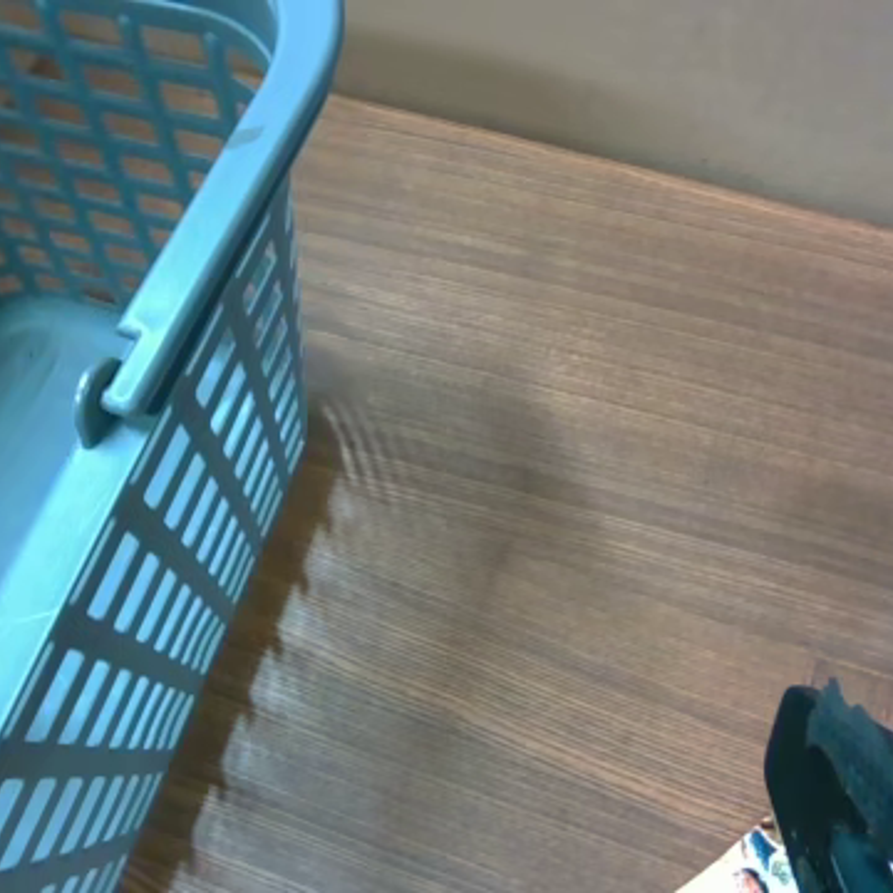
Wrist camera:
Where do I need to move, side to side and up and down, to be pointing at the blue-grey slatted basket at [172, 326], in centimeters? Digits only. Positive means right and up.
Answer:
[-4.5, 1.5]
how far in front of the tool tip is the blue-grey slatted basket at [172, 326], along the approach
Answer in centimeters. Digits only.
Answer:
10.9
